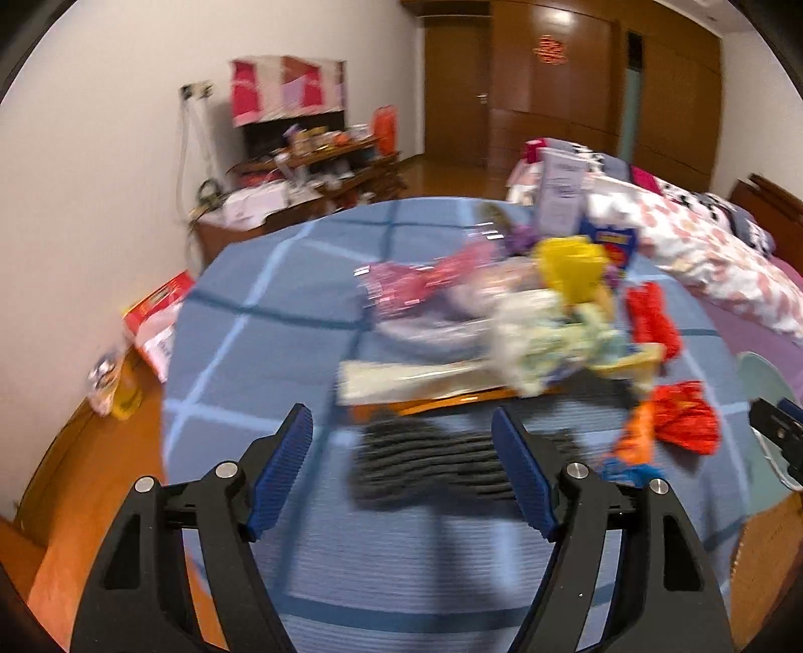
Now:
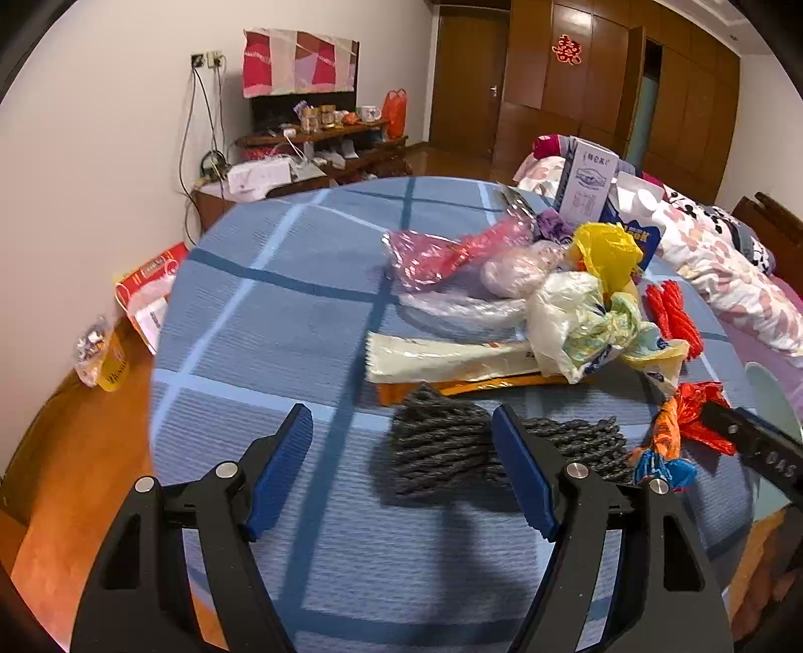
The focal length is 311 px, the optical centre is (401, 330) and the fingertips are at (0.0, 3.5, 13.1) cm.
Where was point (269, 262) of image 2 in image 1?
[260, 298]
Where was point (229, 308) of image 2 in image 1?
[227, 342]
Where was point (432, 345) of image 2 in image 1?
[398, 369]
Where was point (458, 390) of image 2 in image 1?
[424, 407]
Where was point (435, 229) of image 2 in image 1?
[416, 253]
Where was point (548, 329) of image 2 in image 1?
[505, 348]
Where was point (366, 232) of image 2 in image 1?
[347, 264]
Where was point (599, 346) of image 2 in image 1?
[560, 359]
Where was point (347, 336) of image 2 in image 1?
[329, 363]
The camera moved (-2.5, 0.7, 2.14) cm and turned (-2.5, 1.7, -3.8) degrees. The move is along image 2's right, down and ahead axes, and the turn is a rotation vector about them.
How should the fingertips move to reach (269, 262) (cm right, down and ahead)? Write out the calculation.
Same point in image 1: (260, 298)
Lens distortion: too large to triangulate
Depth ≈ 23.5 cm
Right of the camera ≈ -10.9 cm
Down from the camera ≈ -5.6 cm
From the fingertips = (right, down, depth) − fingertips = (-10.9, -5.6, 23.5) − (0.0, 3.5, 13.1) = (-10.9, -9.1, 10.4) cm
Between the fingers? no
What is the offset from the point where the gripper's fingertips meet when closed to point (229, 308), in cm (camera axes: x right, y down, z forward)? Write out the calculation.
Same point in image 1: (227, 342)
Lens distortion: too large to triangulate
Depth ≈ 19.9 cm
Right of the camera ≈ -12.5 cm
Down from the camera ≈ -1.5 cm
From the fingertips = (right, down, depth) − fingertips = (-12.5, -1.5, 19.9) − (0.0, 3.5, 13.1) = (-12.5, -5.0, 6.8) cm
Between the fingers? no
